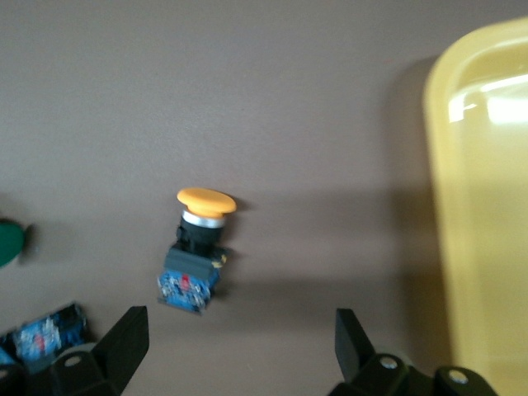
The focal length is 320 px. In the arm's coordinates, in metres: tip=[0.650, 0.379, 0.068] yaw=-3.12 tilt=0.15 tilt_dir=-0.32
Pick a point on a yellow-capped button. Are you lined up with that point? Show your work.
Yellow-capped button: at (195, 250)
Where the gripper would land: (264, 274)
Offset right in the picture: about -0.044 m
Offset up in the picture: about 0.022 m
Picture right, in the arm's axes = (cos(yaw), sin(yaw)) = (cos(-3.12), sin(-3.12)) = (-1.000, -0.022)
Picture up, in the arm's axes = (-sin(yaw), cos(yaw)) = (0.022, -1.000)
Move = offset right * picture right + offset up * picture up = -0.044 * (-1.000, -0.022) + 0.022 * (0.022, -1.000) = (0.044, -0.021) m
Target = tip + move = (0.650, 0.379) + (0.044, -0.021) = (0.694, 0.358) m
Length of the move = sqrt(0.044^2 + (-0.021)^2) = 0.049 m
Lined up (within 0.02 m)? 0.049 >= 0.02, so no
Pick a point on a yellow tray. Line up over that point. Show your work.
Yellow tray: at (486, 207)
Where the gripper would land: (264, 274)
Offset right in the picture: about 0.149 m
Offset up in the picture: about 0.049 m
Picture right, in the arm's axes = (cos(yaw), sin(yaw)) = (cos(-3.12), sin(-3.12)) = (-1.000, -0.022)
Picture up, in the arm's axes = (-sin(yaw), cos(yaw)) = (0.022, -1.000)
Move = offset right * picture right + offset up * picture up = 0.149 * (-1.000, -0.022) + 0.049 * (0.022, -1.000) = (-0.148, -0.052) m
Target = tip + move = (0.650, 0.379) + (-0.148, -0.052) = (0.502, 0.327) m
Length of the move = sqrt((-0.148)^2 + (-0.052)^2) = 0.157 m
Lined up already (within 0.02 m)? 0.157 >= 0.02, so no
